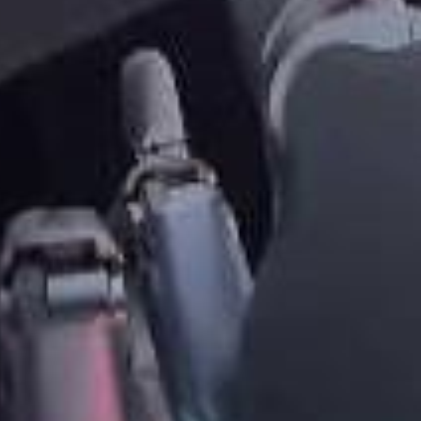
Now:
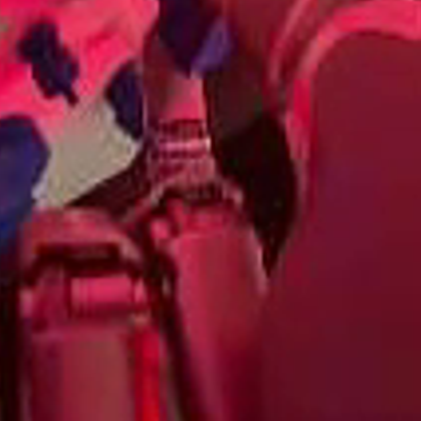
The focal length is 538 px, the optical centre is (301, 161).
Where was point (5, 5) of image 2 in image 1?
out of view
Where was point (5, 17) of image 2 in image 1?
out of view
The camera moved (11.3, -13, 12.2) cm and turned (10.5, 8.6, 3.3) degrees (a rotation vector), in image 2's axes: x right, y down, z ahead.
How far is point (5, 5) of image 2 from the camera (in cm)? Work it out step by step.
Match in image 1: out of view, so can't triangulate
Estimated depth ≈ 12.3 cm
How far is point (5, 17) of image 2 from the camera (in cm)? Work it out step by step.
Match in image 1: out of view, so can't triangulate
Estimated depth ≈ 12.7 cm
